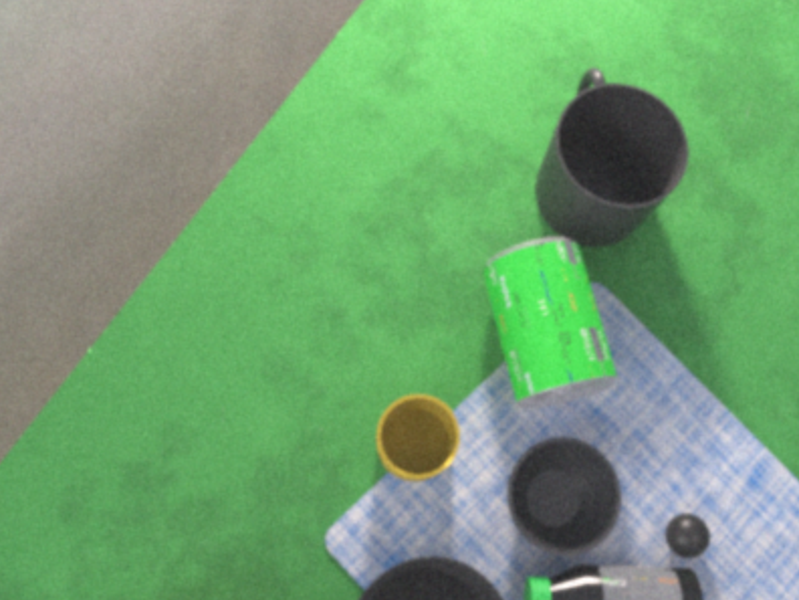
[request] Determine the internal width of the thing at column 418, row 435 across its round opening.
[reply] approx. 5.2cm
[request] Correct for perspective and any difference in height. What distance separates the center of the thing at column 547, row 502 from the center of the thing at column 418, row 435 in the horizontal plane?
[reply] approx. 10.9cm
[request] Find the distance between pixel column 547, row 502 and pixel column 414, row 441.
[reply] approx. 10.7cm
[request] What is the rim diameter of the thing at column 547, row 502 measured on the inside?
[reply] approx. 7.4cm
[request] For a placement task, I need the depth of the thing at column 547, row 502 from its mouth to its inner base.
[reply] approx. 3.5cm
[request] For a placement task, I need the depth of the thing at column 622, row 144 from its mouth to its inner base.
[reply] approx. 8.1cm
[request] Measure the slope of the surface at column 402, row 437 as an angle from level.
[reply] approx. 0°
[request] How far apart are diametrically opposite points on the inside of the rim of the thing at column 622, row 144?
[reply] approx. 9.5cm
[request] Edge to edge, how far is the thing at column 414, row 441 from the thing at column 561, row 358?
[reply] approx. 4.7cm
